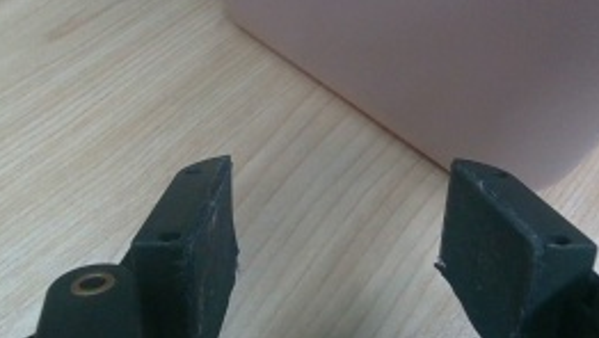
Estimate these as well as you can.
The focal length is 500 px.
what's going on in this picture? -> an open black gripper is over a light wood-grain surface, with a smooth pinkish object with a rounded corner at the upper right.
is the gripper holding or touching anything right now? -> nothing between the fingers
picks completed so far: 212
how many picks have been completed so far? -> 212 picks have been completed so far.
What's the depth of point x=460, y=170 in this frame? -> ~10.2 cm.
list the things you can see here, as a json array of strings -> ["black gripper fingers", "light wood-grain surface", "plain pinkish object with a rounded corner"]
